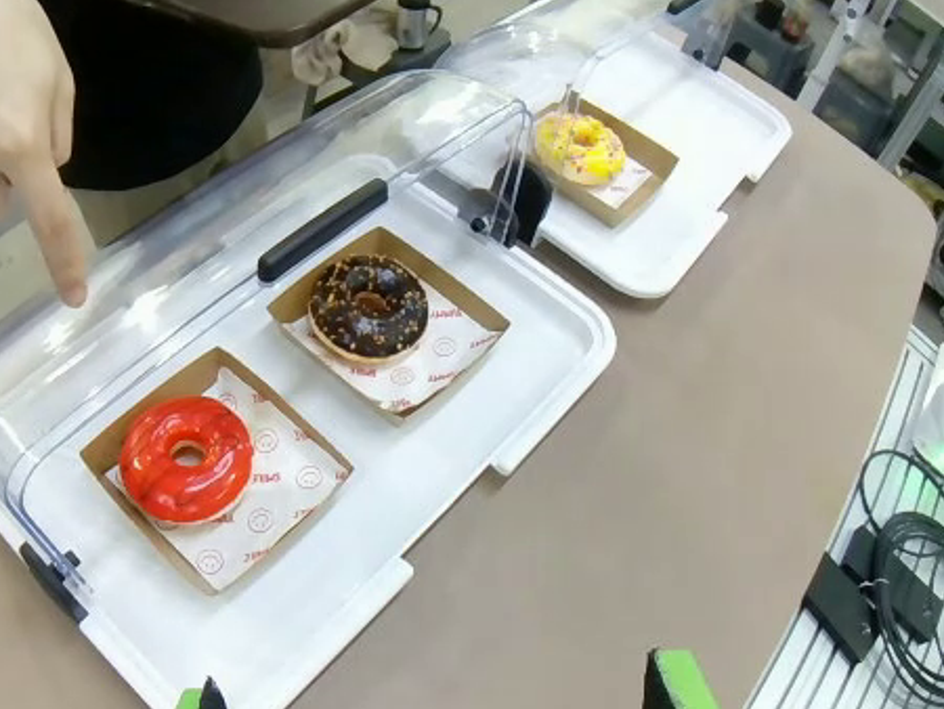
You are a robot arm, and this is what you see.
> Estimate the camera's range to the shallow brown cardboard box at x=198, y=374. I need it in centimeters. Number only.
54.0
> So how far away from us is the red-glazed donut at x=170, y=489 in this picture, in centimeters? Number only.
48.1
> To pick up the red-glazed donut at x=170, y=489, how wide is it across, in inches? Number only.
3.5
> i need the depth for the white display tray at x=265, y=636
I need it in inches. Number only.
18.9
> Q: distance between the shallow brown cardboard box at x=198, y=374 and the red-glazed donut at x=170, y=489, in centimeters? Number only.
10.1
